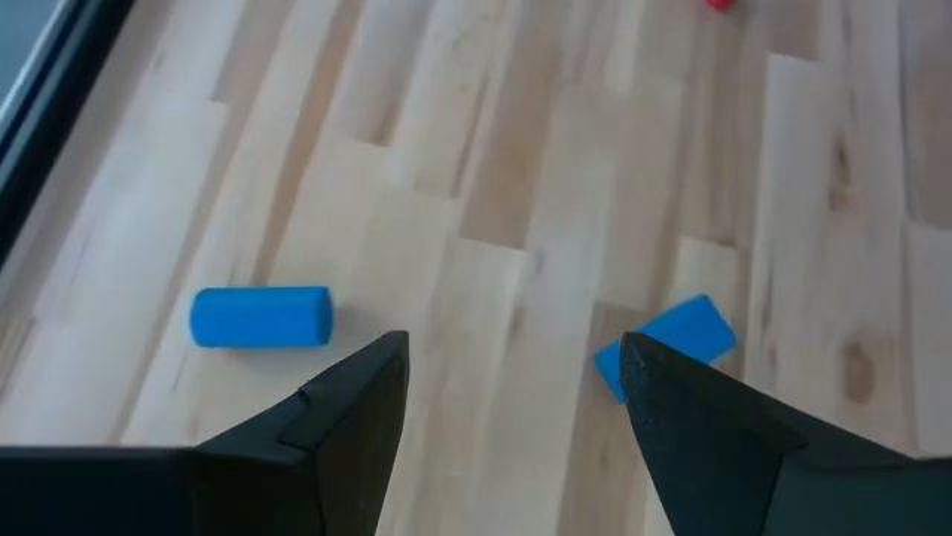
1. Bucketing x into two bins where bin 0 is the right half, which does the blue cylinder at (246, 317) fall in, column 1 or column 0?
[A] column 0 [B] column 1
B
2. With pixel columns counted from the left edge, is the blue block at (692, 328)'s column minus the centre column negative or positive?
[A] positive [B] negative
A
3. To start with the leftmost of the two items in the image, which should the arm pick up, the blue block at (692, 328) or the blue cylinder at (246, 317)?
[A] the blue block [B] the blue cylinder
B
